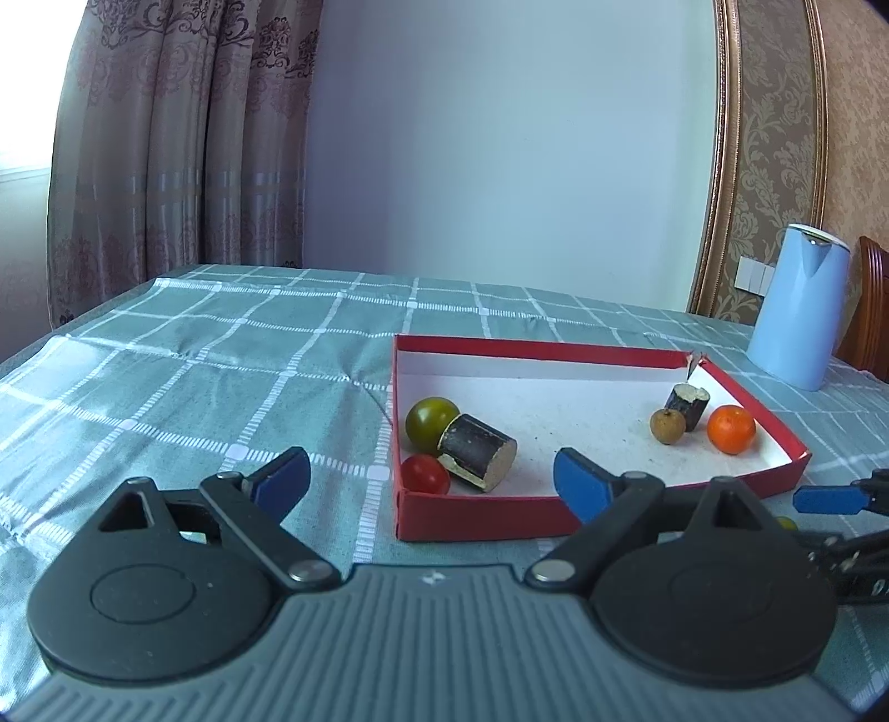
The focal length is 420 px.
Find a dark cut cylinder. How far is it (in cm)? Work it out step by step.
Pixel: (478, 453)
Endpoints: (461, 478), (489, 426)
Size in pixels = sqrt((489 - 461)^2 + (478 - 426)^2) = 59 px
Real size ≈ 3.2 cm
Depth = focal length * real size / size in pixels = 420 * 3.2 / 59 = 22.8 cm
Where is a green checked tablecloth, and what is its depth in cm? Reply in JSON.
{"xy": [195, 377], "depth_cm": 29.5}
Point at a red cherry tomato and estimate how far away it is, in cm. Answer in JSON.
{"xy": [425, 475], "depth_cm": 20.2}
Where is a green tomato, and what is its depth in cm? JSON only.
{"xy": [431, 425], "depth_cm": 23.7}
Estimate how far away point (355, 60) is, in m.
1.04
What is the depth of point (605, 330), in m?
0.52
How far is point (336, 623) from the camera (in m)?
0.05
